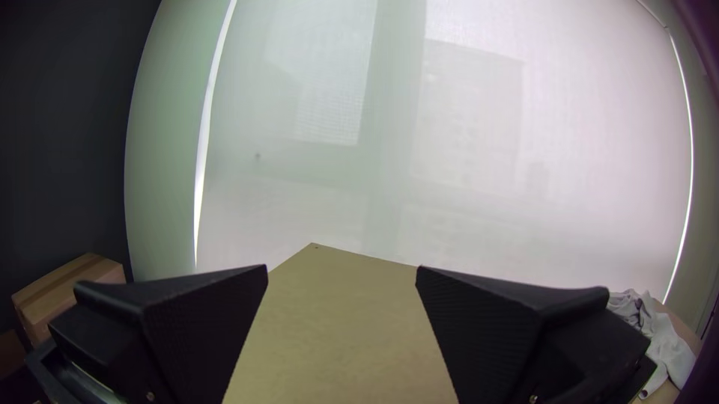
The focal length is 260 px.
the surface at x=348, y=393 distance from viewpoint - 8 inches.
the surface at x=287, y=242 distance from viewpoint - 26 inches.
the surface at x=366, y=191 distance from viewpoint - 23 inches.
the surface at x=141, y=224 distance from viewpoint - 34 inches.
